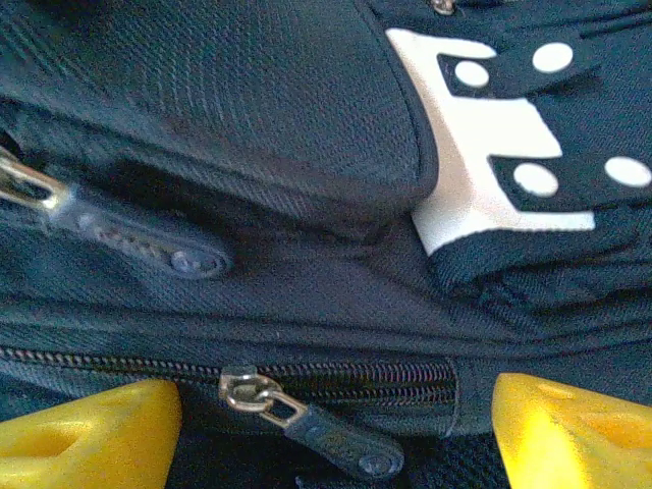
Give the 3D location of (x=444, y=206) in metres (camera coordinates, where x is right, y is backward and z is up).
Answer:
(0.034, -0.116, 0.012)

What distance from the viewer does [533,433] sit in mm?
76

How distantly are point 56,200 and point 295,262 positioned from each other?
49 mm

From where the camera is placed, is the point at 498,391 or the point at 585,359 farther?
the point at 585,359

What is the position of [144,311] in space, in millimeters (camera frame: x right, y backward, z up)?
(-38, -85, -13)

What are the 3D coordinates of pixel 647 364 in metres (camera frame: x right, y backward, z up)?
(0.097, -0.120, -0.035)

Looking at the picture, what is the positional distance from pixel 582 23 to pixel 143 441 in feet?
0.769

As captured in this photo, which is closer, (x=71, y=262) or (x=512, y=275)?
(x=71, y=262)

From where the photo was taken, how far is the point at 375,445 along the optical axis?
0.096 meters

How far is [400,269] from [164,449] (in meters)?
0.070

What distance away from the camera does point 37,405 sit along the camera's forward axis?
86mm

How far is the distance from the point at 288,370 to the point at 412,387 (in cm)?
3.2

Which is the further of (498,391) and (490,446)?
(490,446)

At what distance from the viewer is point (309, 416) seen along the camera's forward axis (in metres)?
0.090

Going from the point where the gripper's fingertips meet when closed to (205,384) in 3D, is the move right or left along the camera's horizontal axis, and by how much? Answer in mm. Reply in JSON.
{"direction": "left", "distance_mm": 29}

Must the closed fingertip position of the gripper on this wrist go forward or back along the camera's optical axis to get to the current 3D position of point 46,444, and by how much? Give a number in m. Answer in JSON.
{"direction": "back", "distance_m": 0.022}

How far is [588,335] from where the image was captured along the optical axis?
4.49 inches

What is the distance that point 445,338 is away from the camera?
0.105m

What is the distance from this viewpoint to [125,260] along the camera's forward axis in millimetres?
83

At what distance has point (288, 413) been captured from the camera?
9.4 cm

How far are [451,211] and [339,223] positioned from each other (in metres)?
0.040

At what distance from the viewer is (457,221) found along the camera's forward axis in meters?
0.114

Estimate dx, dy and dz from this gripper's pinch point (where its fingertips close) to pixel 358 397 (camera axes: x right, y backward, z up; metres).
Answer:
(0.006, -0.006, -0.002)

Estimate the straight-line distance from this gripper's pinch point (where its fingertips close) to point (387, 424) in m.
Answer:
0.020

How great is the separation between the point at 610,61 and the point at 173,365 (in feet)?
0.681
